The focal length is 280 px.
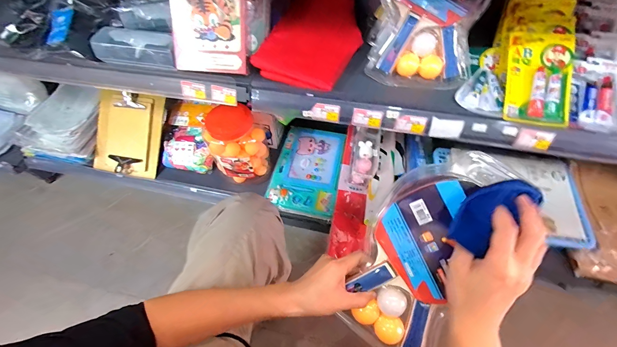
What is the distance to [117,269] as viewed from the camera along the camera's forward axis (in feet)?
3.047

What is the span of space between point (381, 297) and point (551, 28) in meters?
0.564

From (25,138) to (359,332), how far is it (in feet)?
3.794

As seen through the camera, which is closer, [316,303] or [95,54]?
[316,303]

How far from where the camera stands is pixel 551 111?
1.514ft

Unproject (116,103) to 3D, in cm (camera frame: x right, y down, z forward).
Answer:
(-59.6, -21.9, 86.5)

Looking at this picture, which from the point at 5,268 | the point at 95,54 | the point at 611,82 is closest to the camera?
the point at 611,82

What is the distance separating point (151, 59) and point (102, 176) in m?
0.602

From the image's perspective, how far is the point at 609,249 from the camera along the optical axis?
2.244 feet

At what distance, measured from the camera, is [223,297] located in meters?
0.382

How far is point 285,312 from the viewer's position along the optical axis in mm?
370

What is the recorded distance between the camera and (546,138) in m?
0.466

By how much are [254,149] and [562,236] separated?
0.796 meters

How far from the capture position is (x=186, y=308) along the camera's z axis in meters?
0.366

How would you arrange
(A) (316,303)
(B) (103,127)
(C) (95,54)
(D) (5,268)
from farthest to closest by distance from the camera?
(D) (5,268) > (B) (103,127) > (C) (95,54) > (A) (316,303)

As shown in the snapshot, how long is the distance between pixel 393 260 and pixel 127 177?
2.933 ft

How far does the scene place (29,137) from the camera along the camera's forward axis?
90.4cm

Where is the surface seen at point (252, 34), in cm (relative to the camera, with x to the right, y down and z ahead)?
(-10.6, -26.1, 52.2)

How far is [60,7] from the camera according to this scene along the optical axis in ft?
1.853

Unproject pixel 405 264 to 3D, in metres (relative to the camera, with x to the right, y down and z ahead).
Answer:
(0.129, 0.121, 0.368)

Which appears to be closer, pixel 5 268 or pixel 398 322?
pixel 398 322

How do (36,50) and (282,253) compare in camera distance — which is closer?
(282,253)

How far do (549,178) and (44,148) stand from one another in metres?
1.516
